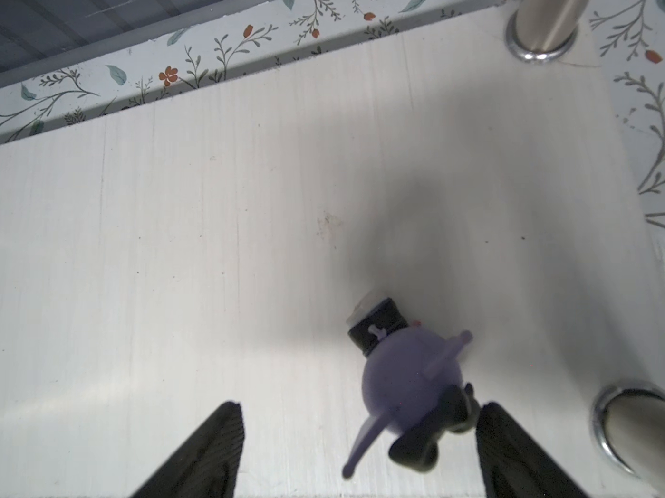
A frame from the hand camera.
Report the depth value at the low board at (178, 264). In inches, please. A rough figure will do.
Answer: 7 in.
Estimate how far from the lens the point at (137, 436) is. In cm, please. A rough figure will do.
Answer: 17 cm.
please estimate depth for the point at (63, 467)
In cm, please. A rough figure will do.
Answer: 18 cm.
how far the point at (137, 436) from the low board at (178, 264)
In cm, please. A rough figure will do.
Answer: 8 cm.
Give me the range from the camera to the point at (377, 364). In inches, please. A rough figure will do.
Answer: 4 in.
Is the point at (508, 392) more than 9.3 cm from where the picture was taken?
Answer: Yep.
